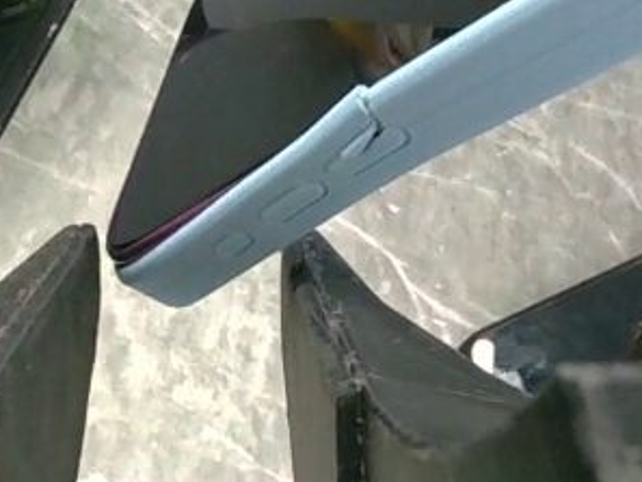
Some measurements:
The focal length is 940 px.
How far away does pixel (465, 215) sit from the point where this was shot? It's about 53.2 cm away.
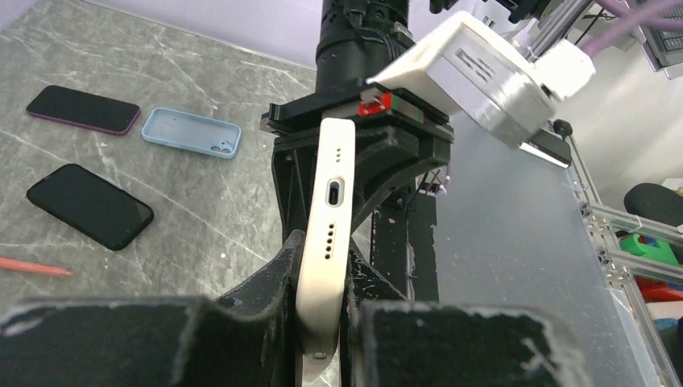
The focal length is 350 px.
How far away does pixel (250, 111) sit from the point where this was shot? It's about 67.5 cm away.
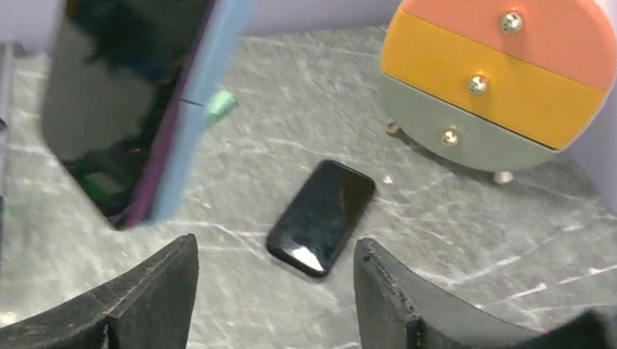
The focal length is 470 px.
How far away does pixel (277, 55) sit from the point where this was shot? It's about 72.5 cm away.
